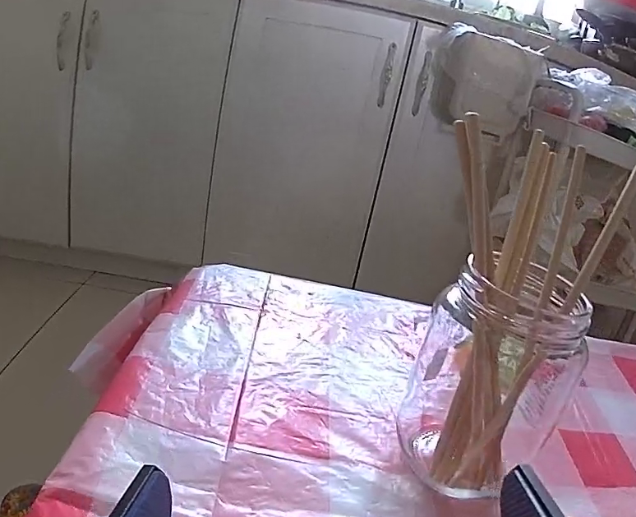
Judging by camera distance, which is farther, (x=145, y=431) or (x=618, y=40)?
(x=618, y=40)

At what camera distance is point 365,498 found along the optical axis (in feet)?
0.757

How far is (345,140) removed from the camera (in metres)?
1.083

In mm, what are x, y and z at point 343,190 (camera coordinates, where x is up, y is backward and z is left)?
(153, -1123, -57)

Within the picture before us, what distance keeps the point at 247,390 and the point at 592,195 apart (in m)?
0.806

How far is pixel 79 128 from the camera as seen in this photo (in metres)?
1.091

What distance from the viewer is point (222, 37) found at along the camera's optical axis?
100.8cm

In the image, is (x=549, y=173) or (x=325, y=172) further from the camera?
(x=325, y=172)

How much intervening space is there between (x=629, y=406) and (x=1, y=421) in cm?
91.8

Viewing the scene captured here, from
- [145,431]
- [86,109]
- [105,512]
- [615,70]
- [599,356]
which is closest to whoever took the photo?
[105,512]

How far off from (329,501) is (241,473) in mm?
45

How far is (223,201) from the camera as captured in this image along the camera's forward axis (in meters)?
1.154

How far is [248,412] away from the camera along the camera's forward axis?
0.899 ft

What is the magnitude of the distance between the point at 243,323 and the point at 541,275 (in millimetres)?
209

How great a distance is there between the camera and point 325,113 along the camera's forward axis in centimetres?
106.2

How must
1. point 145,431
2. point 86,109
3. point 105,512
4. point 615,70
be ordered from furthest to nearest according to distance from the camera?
point 86,109 > point 615,70 > point 145,431 > point 105,512

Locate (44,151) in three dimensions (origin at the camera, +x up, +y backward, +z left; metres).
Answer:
(0.288, -1.114, 0.674)

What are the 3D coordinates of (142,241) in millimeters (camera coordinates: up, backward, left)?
(52, -1204, 433)

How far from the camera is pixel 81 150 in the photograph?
1.113 m

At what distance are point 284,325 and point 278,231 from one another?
0.818 metres

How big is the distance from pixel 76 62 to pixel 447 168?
88.2 centimetres

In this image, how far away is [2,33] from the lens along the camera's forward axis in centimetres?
99.2
